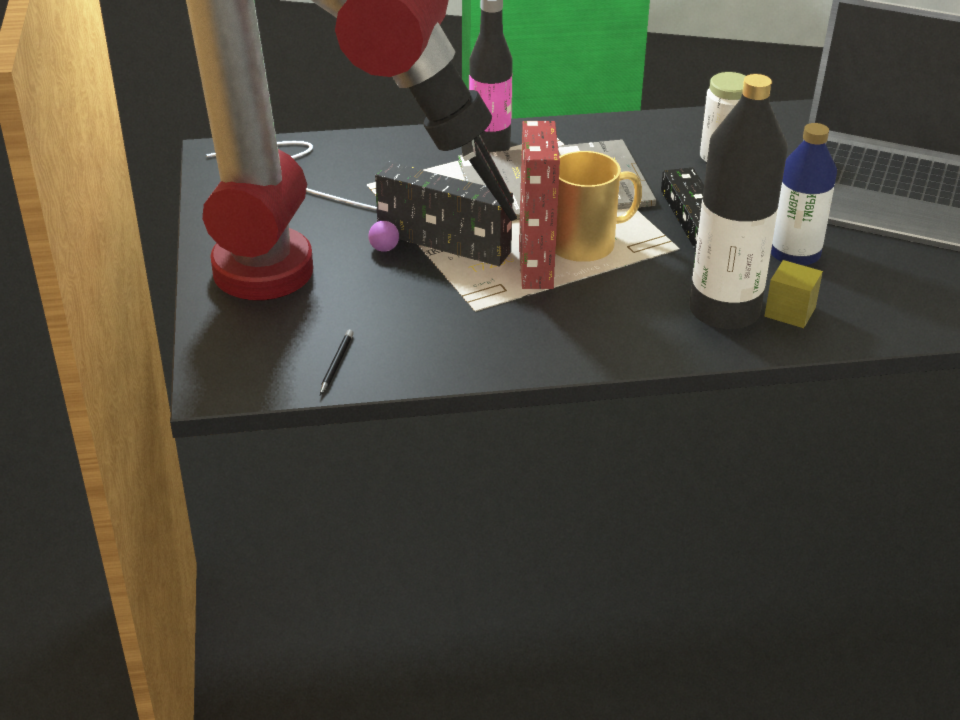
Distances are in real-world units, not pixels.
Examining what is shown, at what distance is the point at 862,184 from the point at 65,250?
1080mm

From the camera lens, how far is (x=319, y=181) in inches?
77.40

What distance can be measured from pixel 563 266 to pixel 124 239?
631mm

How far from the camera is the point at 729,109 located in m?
1.937

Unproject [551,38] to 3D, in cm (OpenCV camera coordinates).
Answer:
(15.9, -71.6, 312.5)

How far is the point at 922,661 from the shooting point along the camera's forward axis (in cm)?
244.6

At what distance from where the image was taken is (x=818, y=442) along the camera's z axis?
2890 millimetres

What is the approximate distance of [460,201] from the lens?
5.801 ft

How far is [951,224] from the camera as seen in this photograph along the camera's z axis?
1.869m

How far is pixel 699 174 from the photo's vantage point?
198.8 centimetres

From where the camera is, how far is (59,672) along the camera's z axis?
241.5 centimetres

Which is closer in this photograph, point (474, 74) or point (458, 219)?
point (458, 219)

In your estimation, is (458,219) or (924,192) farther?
(924,192)

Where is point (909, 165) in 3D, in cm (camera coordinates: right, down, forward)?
(60.8, -27.5, 198.6)

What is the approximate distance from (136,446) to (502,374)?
576 millimetres

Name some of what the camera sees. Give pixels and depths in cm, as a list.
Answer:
- ball (383, 236): 180.4 cm
- block (793, 293): 168.7 cm

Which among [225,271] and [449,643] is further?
[449,643]

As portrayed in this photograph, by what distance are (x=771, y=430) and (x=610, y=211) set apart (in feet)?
4.146
